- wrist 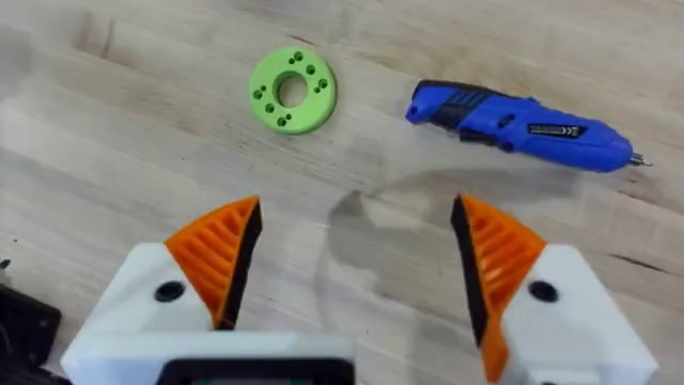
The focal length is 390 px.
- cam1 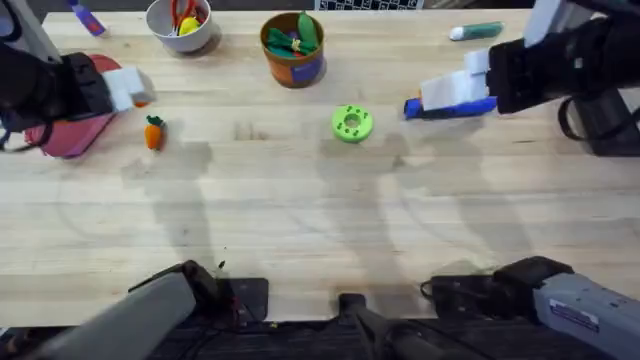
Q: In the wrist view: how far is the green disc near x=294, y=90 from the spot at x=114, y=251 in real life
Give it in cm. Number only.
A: 27.4
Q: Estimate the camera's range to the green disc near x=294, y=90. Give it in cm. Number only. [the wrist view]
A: 41.5
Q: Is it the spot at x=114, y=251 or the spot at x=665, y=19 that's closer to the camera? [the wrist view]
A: spot at x=665, y=19
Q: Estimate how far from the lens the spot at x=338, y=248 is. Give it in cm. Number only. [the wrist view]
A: 41.4
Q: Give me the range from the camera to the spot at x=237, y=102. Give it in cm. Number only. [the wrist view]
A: 42.6
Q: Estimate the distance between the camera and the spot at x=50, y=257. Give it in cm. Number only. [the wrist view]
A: 45.3
